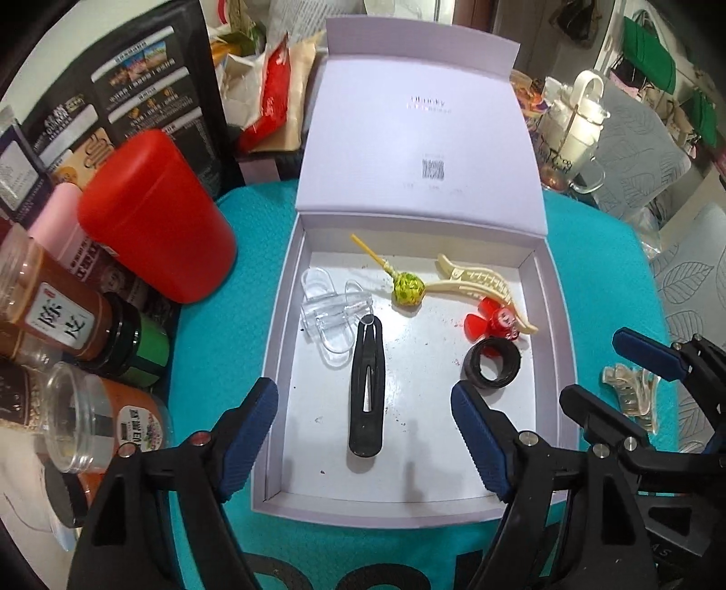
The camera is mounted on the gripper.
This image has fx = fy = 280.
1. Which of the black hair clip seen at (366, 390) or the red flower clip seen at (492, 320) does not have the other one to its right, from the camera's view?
The red flower clip
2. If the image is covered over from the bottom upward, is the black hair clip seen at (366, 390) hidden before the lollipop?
Yes
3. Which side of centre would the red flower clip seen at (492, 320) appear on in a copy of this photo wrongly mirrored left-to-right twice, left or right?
Right
